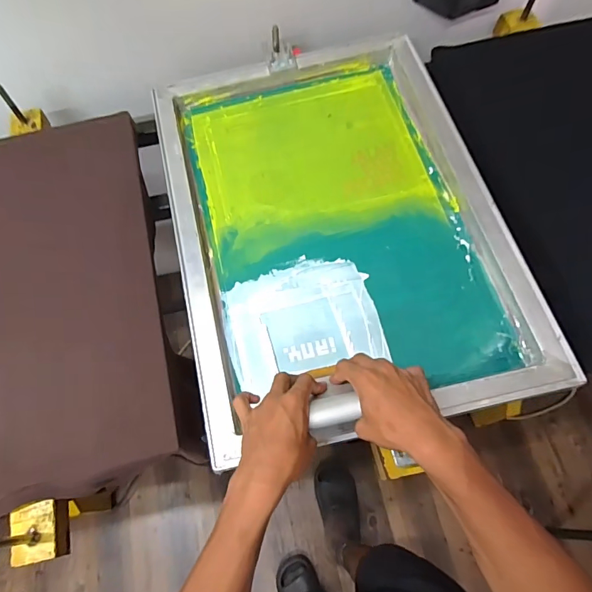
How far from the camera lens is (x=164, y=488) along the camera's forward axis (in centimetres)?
125.9

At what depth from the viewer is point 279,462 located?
0.36 metres

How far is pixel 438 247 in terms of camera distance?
0.64 metres

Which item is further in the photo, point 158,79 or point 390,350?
point 158,79

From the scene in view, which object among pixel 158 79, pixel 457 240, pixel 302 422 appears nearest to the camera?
pixel 302 422

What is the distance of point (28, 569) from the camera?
1.12 m

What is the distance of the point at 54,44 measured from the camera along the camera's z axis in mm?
846

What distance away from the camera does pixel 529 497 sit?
1277 mm

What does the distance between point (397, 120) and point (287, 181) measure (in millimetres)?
218

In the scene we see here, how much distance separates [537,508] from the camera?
4.156 feet

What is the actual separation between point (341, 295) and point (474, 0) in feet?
1.97

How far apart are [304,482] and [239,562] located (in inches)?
40.01

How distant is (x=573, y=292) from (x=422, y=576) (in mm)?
642

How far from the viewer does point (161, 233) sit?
73.8cm

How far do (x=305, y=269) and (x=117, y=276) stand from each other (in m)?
0.30

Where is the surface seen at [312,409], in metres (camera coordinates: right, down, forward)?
(0.016, 0.124, 0.432)

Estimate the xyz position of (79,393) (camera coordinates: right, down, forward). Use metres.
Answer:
(-0.304, 0.139, 0.543)

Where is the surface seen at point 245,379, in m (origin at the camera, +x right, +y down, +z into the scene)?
(-0.070, 0.117, 0.545)

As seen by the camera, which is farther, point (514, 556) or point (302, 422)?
point (302, 422)

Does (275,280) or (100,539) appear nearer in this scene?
(275,280)

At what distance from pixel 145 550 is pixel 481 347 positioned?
47.50 inches

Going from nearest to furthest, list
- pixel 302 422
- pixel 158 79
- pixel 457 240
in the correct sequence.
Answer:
pixel 302 422, pixel 457 240, pixel 158 79

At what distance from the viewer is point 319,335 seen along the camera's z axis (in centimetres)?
57.4
